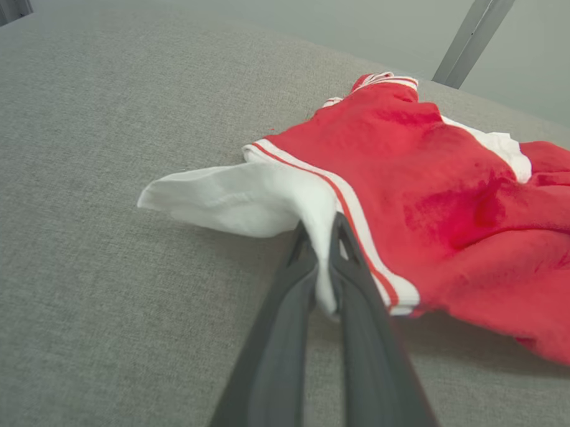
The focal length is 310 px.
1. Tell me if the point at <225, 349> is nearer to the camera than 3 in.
nope
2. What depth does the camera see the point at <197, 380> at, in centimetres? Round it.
Roughly 15 cm.
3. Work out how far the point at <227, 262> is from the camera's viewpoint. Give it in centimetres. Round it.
Around 17 cm.
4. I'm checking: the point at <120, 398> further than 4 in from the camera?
yep
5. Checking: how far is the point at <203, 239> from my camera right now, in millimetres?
Looks like 181 mm.
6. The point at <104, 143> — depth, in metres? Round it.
Depth: 0.21 m.
